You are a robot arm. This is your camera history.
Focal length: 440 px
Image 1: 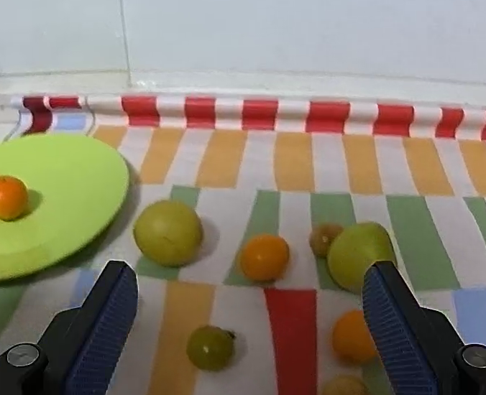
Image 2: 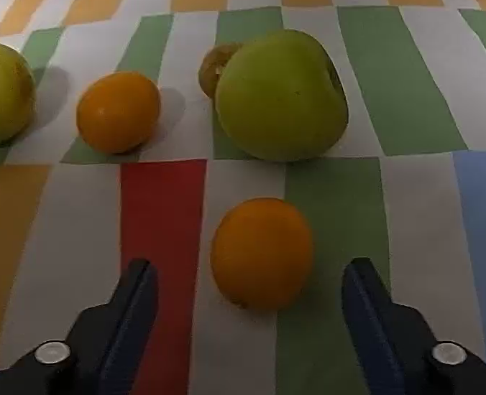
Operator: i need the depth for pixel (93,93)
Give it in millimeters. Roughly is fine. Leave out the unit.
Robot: 171
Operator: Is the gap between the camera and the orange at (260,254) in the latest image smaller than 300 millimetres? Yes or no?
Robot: Yes
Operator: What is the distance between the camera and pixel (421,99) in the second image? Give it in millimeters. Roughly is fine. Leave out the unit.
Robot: 190
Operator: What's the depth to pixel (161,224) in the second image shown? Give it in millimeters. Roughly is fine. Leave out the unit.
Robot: 163
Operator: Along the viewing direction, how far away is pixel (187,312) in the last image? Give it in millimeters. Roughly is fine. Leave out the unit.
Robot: 142
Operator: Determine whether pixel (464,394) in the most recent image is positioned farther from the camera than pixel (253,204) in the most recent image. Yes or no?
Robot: No
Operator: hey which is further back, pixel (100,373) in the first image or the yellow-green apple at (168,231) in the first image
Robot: yellow-green apple at (168,231) in the first image
